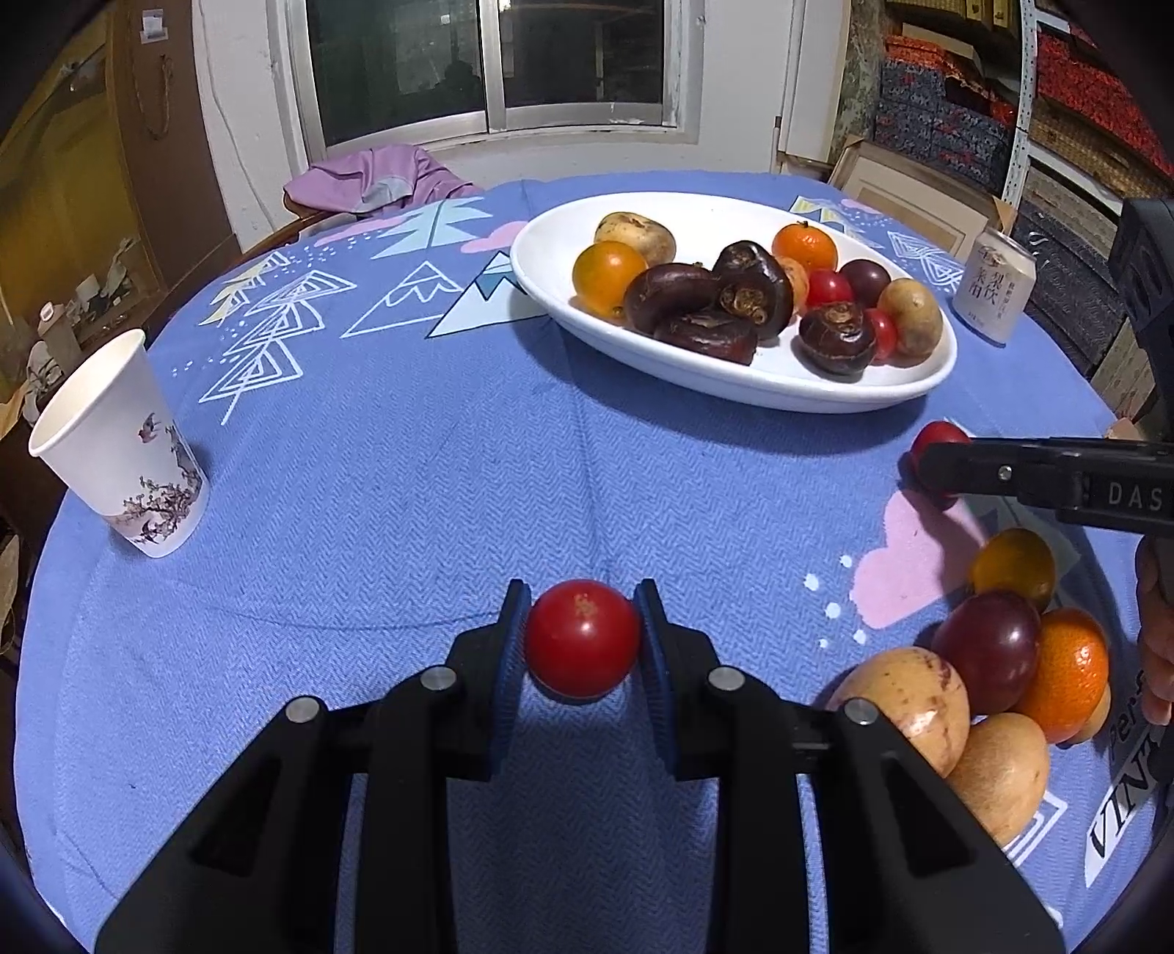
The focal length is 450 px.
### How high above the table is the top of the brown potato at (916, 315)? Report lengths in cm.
Its top is 5.3 cm up.

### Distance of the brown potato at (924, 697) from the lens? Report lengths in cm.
Roughly 7.4 cm from the viewpoint.

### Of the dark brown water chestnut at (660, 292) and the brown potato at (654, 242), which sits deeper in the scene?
I'd go with the brown potato.

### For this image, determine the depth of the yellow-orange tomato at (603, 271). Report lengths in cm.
Somewhere near 19.0 cm.

